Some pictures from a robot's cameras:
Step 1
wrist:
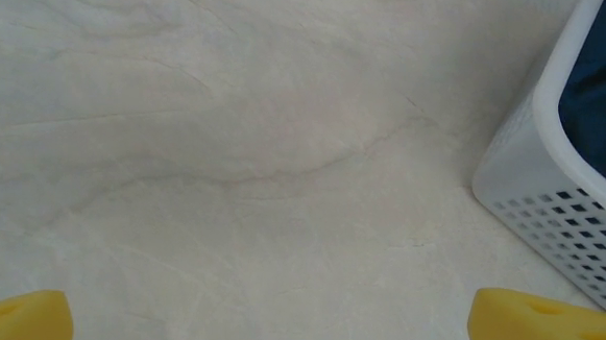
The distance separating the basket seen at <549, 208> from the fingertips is 22.5 centimetres.
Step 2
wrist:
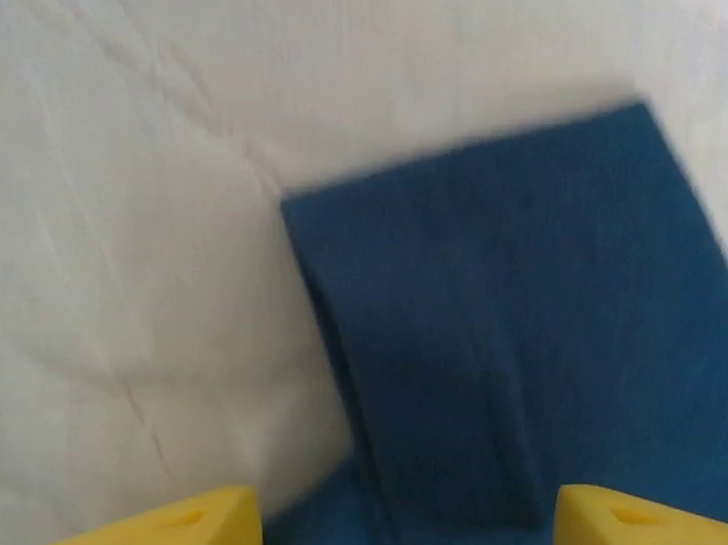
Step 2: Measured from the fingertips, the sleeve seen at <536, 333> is 3.8 centimetres away.
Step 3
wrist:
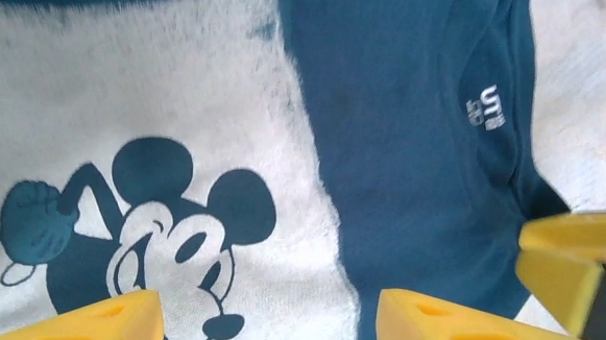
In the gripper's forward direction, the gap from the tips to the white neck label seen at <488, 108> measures 14.6 centimetres.
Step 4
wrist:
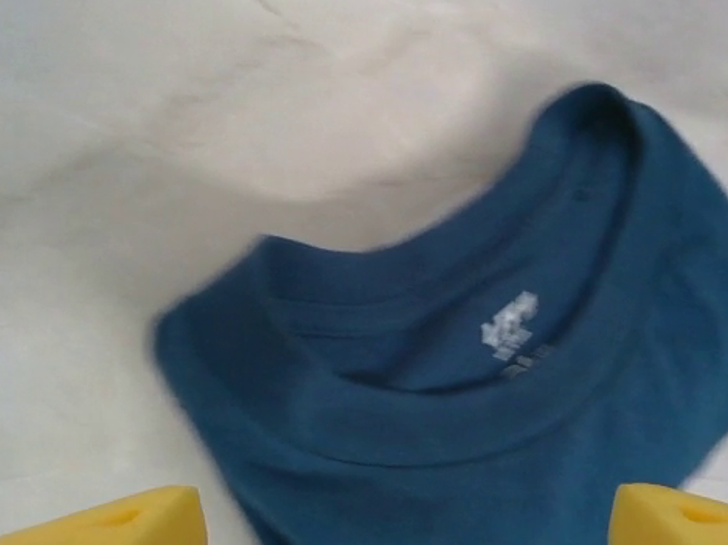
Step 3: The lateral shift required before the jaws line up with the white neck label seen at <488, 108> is 12.3 centimetres right.
